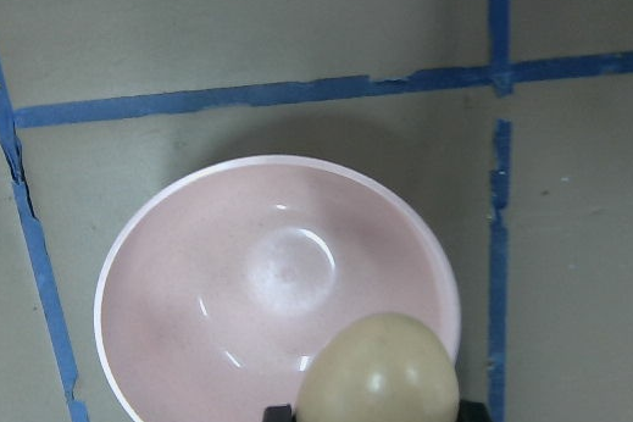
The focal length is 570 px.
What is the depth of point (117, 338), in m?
0.243
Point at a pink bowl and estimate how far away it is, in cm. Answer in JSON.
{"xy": [254, 259], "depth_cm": 28.8}
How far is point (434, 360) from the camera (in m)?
0.148
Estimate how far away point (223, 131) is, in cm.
27.5
